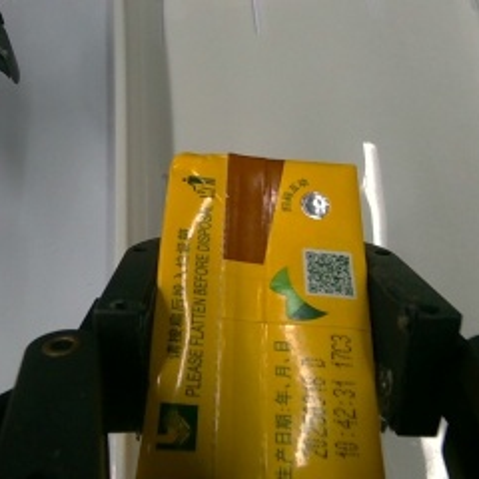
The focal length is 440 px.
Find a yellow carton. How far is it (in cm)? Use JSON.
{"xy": [262, 408], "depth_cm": 6.9}
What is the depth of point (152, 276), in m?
0.079
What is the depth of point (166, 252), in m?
0.079
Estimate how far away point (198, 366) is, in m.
0.071
